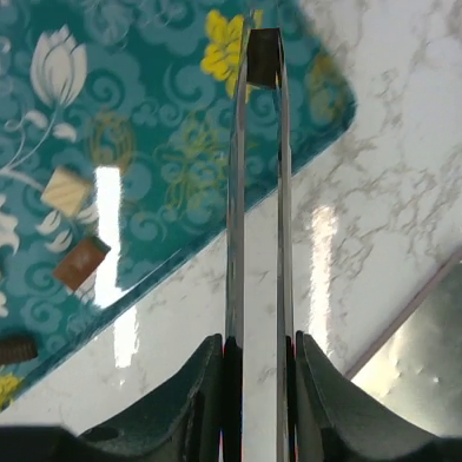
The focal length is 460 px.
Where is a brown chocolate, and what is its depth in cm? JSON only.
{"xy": [85, 258], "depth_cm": 32.7}
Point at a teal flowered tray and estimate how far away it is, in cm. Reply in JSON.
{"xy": [6, 91], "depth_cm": 30.4}
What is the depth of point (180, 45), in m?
0.313
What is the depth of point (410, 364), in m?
0.414
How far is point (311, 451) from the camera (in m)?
0.082
